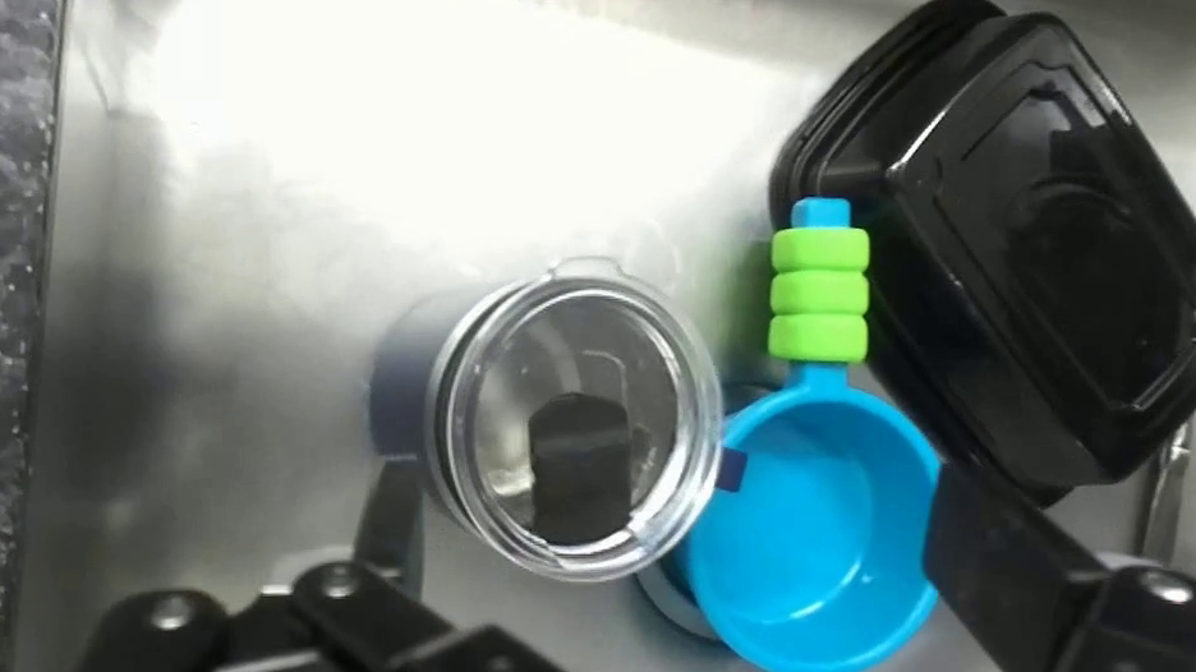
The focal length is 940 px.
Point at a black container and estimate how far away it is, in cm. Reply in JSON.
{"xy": [1047, 261], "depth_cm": 37.6}
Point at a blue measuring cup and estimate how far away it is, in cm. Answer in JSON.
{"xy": [815, 529], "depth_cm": 40.6}
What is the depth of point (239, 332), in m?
0.34
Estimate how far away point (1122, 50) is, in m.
0.43
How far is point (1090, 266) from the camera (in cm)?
38.2
